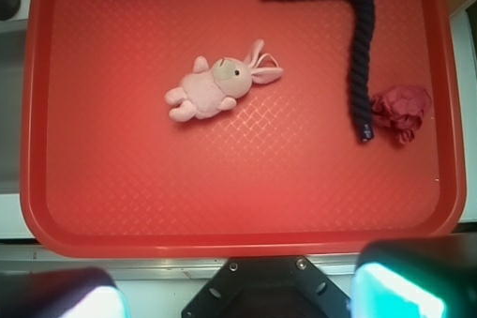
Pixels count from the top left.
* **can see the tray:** Yes.
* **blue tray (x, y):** Not in view.
